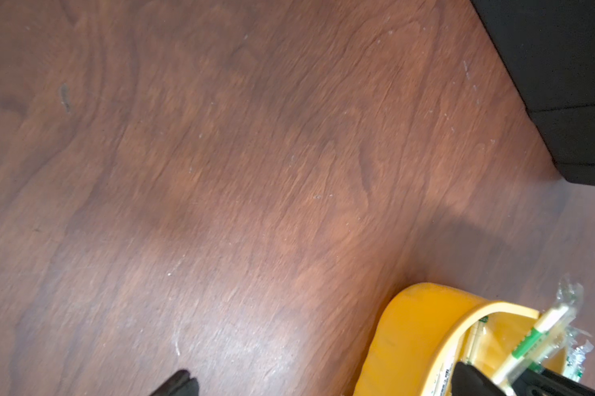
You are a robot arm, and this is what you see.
Is the gripper situated to the left of the shallow yellow plastic storage box seen at (428, 316)? yes
Suppose the gripper extends 10 centimeters forward. Do the fingertips end up beyond the point level with the shallow yellow plastic storage box seen at (428, 316)? yes
